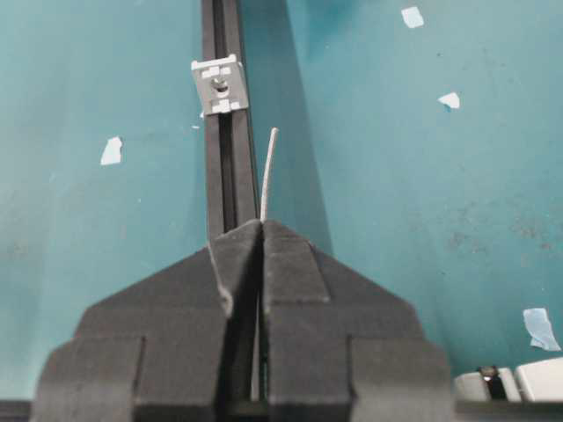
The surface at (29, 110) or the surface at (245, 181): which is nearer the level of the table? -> surface at (29, 110)
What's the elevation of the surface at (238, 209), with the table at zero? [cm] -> 3.7
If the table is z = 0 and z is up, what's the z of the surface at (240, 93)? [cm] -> 4.7
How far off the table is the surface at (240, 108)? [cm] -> 3.8
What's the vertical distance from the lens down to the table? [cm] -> 21.4
